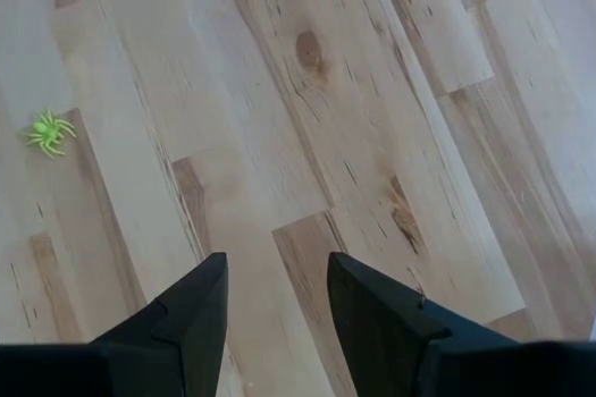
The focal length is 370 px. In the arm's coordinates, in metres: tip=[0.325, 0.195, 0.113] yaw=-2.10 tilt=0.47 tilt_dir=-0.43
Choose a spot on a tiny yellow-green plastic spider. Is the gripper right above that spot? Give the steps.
Tiny yellow-green plastic spider: pixel (51, 128)
Spot straight below the gripper: (277, 253)
Gap right in the image ≈ -0.147 m
Gap up in the image ≈ 0.081 m
Image right, in the arm's axes = (cos(yaw), sin(yaw)) = (cos(-2.10), sin(-2.10)) = (-0.505, -0.863)
Image up, in the arm's axes = (-sin(yaw), cos(yaw)) = (0.863, -0.505)
Move = gap right · image right + gap up · image up = -0.147 · (-0.505, -0.863) + 0.081 · (0.863, -0.505) = (0.144, 0.086) m
Goal = tip + move = (0.325, 0.195) + (0.144, 0.086) = (0.469, 0.281) m
Length of the move = √(0.144² + 0.086²) = 0.168 m
Lined up (within 0.02 m)? 0.168 ≥ 0.02, so no
